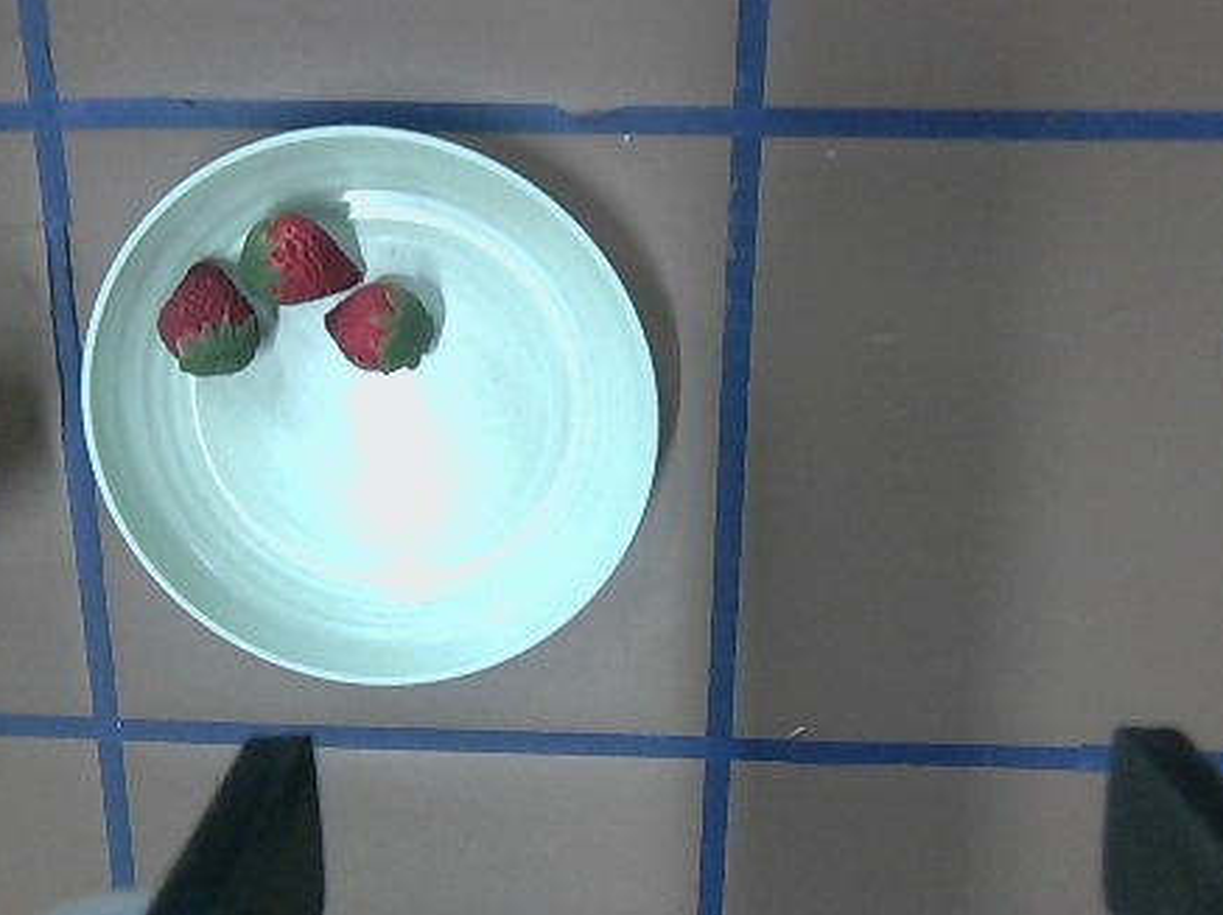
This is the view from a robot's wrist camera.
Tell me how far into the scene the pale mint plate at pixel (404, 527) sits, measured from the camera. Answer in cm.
I'd estimate 47 centimeters.

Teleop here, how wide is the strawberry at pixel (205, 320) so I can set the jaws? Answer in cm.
3 centimeters

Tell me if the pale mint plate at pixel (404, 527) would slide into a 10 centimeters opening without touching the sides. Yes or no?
No

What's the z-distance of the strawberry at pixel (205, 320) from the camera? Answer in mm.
It's roughly 428 millimeters from the lens.

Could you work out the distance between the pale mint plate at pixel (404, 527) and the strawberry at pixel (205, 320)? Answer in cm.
It's about 10 centimeters.

